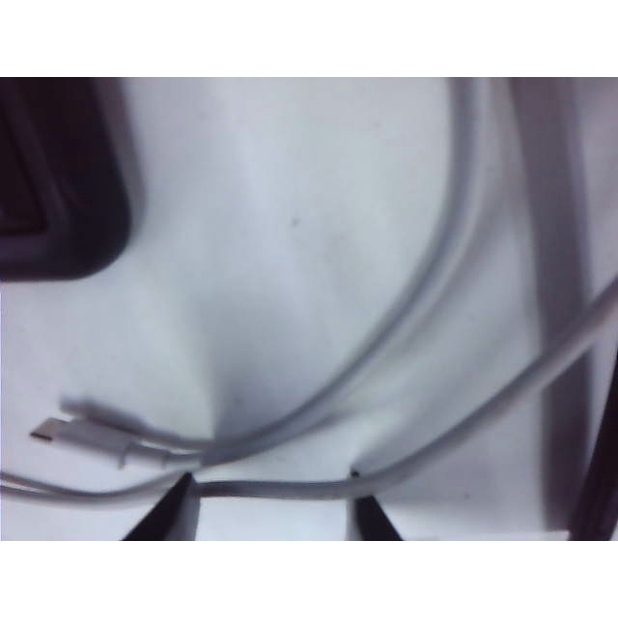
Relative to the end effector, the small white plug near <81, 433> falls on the left.
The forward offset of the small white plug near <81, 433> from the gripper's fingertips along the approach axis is 0.6 inches.
